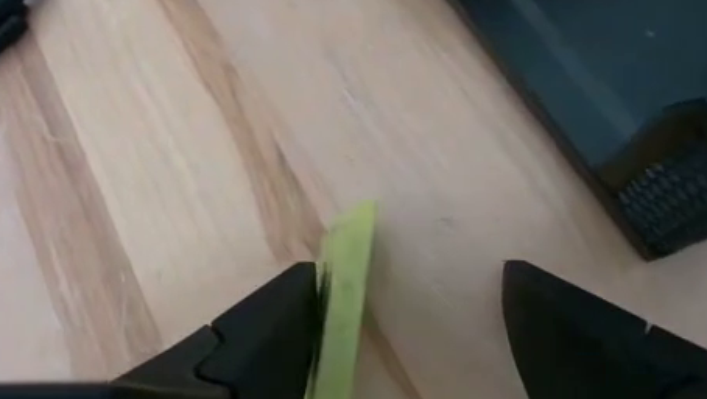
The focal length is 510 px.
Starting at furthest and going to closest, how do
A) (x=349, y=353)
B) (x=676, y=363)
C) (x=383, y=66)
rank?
(x=383, y=66)
(x=349, y=353)
(x=676, y=363)

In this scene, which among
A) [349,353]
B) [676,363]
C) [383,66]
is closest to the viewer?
[676,363]

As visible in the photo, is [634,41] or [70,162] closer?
[634,41]

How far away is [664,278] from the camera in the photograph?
104 mm

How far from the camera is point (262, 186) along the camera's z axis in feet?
0.409

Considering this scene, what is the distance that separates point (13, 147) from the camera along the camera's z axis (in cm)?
14.1

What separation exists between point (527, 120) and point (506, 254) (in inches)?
1.26

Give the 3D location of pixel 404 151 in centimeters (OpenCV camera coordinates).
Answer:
(1.2, -1.1, 12.0)

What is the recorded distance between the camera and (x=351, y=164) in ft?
0.400

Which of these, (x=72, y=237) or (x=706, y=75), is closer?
(x=706, y=75)

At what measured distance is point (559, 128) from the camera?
0.111 m

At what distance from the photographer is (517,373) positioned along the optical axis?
105mm

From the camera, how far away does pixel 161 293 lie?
0.403ft

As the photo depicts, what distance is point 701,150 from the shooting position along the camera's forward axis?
71 millimetres

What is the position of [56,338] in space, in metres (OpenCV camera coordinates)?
(-0.074, 0.035, 0.125)

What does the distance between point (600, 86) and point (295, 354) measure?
87 millimetres

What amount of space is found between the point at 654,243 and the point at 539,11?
6.0cm

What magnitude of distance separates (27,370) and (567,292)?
0.126 meters

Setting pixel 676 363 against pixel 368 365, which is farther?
pixel 368 365

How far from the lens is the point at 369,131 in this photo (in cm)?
12.3

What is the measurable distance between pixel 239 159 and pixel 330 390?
0.060 m

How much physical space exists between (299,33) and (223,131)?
33mm

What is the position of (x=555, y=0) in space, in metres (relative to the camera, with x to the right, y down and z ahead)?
(0.048, -0.048, 0.119)
